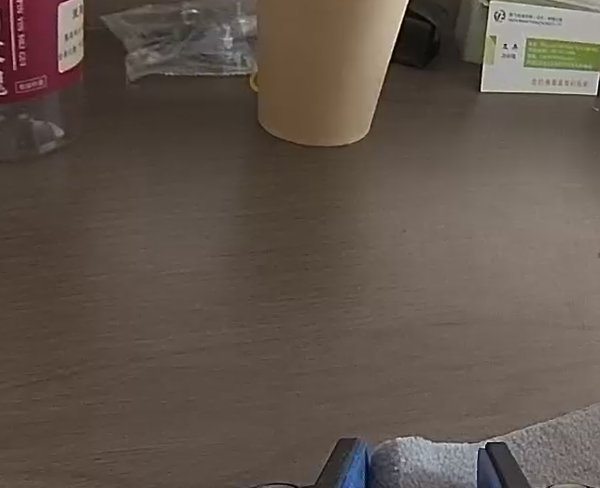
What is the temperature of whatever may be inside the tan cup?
The photo can't show the temperature of anything inside the cup.
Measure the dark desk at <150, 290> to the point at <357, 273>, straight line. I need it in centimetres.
7.1 centimeters.
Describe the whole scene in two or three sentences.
A brown wood-grain surface fills most of the view, with a tan cup, a clear crinkled plastic bag, part of a bottle with a dark pink label, and a white and green card along the far side. At the near edge, a light grey cloth lies by the blue and black fingers of a gripper. The middle of the surface is empty.
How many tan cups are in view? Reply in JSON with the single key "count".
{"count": 1}
